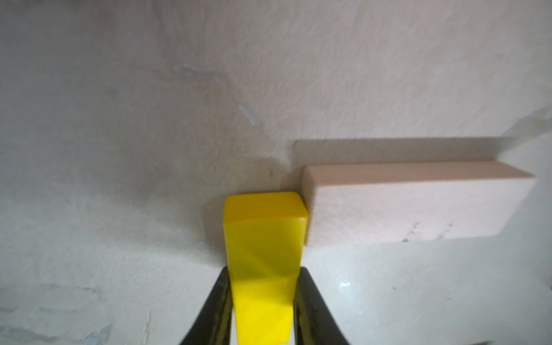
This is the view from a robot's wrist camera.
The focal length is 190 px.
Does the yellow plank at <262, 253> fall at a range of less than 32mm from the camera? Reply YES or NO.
NO

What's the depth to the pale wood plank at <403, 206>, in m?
Maybe 0.076m.

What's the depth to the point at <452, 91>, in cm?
Roughly 6.6cm.

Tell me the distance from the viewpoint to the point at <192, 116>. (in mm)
The depth is 66mm.

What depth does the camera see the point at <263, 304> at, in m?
0.085m, roughly.

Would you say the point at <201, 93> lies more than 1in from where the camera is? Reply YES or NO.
YES

